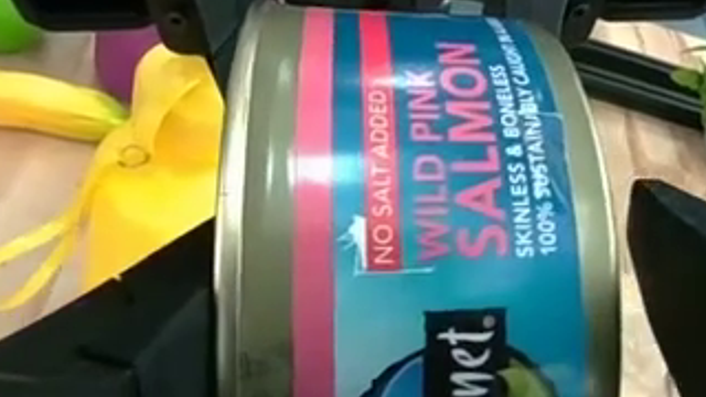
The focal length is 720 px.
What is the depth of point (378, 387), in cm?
7.7
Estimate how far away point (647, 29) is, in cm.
79.0
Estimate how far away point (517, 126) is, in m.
0.091
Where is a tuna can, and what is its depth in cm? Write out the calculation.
Location: (420, 248)
Edge pixels: (217, 253), (616, 253)
Span in pixels = 616 - 217 = 399 px
True span: about 4.6 cm
Distance = focal length * true span / span in pixels = 720 * 4.6 / 399 = 8.3 cm
